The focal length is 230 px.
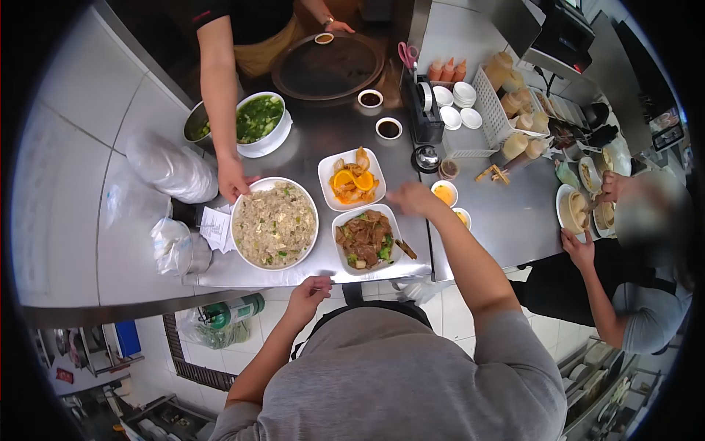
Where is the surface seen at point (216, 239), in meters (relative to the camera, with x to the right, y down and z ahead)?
(-0.371, 0.035, 0.516)

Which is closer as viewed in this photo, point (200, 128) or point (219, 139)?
point (219, 139)

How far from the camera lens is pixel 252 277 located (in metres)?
0.549

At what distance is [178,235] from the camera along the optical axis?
462mm

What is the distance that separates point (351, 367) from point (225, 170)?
46.3 cm

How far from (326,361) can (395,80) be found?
2.608 ft

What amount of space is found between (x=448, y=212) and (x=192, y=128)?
81.1 cm

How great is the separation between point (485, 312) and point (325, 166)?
478 millimetres

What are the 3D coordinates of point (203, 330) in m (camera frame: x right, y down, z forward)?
(-0.737, 0.501, 0.816)

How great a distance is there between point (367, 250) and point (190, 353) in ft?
6.113

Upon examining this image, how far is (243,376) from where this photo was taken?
0.312 metres

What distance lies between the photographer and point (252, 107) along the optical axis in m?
0.546

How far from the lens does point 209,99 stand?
1.315ft

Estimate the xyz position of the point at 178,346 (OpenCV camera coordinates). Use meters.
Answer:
(-1.529, 1.036, 1.268)

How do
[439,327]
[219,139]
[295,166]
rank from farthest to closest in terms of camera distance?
1. [439,327]
2. [295,166]
3. [219,139]

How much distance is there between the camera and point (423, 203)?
412 mm

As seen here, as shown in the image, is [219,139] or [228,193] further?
[228,193]

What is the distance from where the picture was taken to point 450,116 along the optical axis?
0.551 metres

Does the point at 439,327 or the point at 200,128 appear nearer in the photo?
the point at 200,128

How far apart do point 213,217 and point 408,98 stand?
627mm

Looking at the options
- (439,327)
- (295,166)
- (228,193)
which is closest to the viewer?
(228,193)

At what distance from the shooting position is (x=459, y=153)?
54.9 centimetres

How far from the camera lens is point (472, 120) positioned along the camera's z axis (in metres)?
0.564
